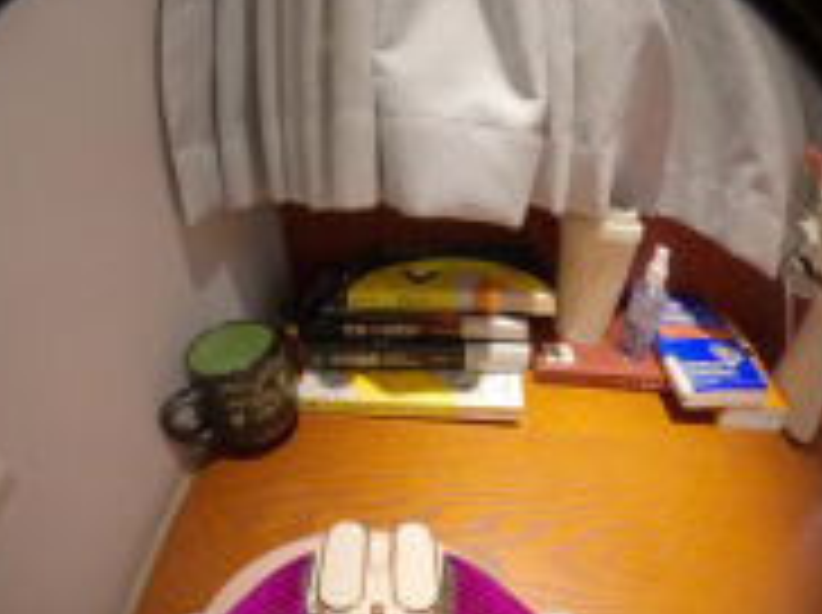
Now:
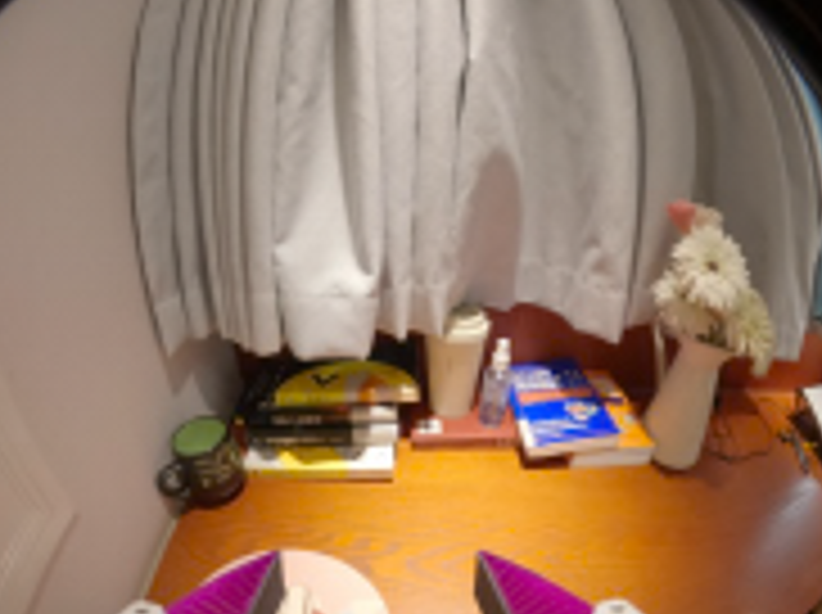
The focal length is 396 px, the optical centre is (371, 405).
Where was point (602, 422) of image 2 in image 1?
[749, 372]
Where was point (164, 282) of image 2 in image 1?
[192, 123]
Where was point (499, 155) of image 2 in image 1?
[656, 29]
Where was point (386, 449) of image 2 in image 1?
[511, 378]
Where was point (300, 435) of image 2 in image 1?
[384, 353]
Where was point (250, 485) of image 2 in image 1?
[306, 424]
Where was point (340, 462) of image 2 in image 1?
[445, 394]
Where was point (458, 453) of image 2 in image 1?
[595, 394]
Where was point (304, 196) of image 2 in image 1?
[423, 2]
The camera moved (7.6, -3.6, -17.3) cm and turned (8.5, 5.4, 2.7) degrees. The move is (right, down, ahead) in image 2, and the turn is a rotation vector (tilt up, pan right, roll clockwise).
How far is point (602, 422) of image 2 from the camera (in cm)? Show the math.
In image 1: (749, 372)
Lens distortion: too large to triangulate
Depth ~ 50.3 cm
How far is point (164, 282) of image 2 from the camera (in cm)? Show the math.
In image 1: (192, 123)
Lens distortion: too large to triangulate
Depth ~ 42.6 cm
